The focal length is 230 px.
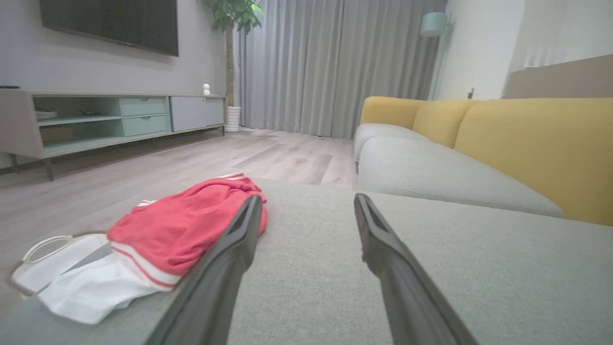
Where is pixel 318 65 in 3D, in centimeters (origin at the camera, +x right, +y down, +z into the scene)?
(19.1, -177.3, 349.1)

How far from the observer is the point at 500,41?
1668mm

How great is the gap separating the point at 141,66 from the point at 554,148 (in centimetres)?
283.5

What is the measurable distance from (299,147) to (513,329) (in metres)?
2.59

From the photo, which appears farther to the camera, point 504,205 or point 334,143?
point 334,143

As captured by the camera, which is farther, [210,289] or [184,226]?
[184,226]

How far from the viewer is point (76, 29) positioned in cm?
143.8

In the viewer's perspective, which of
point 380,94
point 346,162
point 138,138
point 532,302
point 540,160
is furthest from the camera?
point 380,94

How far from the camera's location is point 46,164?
1.24m

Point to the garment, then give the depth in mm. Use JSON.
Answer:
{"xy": [187, 224], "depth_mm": 275}

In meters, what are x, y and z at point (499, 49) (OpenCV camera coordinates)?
(1.458, -1.011, 1.688)

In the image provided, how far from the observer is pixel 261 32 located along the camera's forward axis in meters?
3.51

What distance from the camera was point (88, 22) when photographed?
4.915ft

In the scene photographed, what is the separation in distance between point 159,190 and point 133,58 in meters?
1.47

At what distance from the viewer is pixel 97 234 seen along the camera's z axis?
2.114ft

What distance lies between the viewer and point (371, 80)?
3.41 m

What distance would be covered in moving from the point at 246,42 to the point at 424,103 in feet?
9.13

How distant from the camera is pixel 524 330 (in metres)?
0.21
